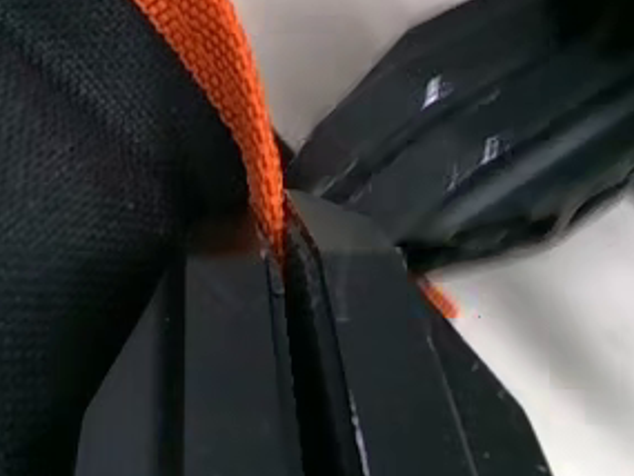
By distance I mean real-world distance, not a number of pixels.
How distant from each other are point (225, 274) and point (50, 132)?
3.2 centimetres

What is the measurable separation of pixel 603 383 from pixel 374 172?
5.8cm

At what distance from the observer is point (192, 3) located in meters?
0.094

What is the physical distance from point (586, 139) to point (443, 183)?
0.021 meters

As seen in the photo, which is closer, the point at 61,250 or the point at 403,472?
the point at 403,472

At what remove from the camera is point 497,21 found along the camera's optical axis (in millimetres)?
117

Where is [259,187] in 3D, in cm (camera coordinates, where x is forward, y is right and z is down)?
(8.9, -0.6, -0.5)

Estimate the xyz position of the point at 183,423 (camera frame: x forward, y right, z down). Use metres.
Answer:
(0.061, -0.009, 0.013)

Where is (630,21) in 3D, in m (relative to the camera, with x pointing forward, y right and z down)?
(0.123, 0.042, -0.029)

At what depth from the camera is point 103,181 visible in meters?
0.093

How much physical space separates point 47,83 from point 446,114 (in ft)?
0.153

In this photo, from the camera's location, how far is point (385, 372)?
0.221 ft

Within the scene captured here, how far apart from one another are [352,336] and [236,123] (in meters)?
0.036

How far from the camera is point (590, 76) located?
0.115 meters

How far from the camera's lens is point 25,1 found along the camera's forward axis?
0.094m

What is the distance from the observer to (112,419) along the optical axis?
0.062 metres

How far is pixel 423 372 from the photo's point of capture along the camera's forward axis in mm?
68

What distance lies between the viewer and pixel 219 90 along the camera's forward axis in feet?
0.319

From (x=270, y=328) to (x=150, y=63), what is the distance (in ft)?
0.139

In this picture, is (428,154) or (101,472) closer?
(101,472)

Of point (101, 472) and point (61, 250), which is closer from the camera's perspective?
point (101, 472)
